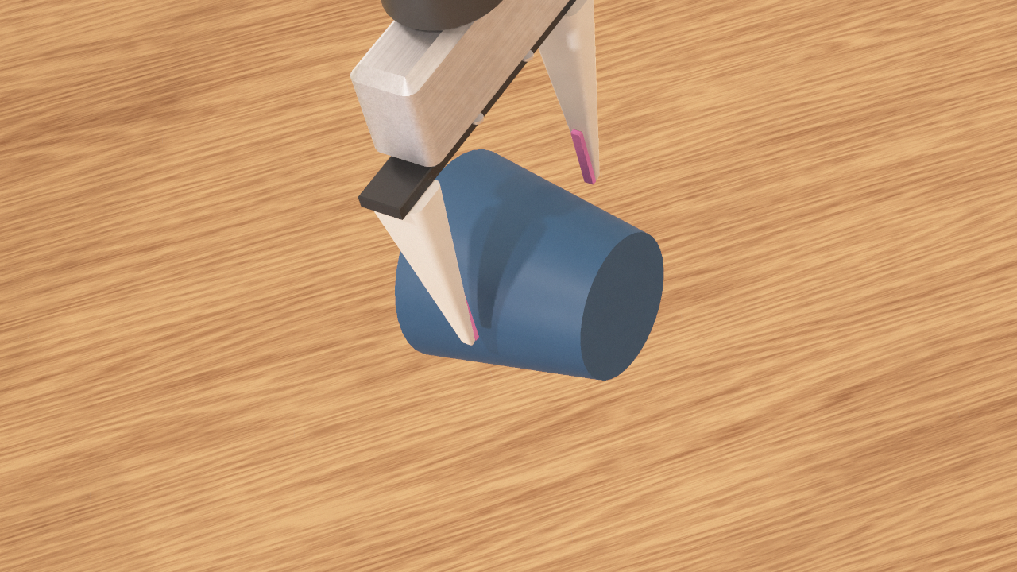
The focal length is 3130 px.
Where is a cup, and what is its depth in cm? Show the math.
Pixel: (536, 276)
Edge pixels: (455, 251), (644, 343)
Size in the image = sqrt((644 - 455)^2 + (343 - 251)^2) = 210 px
Physical size: about 8.4 cm
Depth = focal length * physical size / size in the image = 3130 * 8.4 / 210 = 125.2 cm
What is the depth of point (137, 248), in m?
2.42
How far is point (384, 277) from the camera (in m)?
2.41
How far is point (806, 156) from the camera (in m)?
2.50
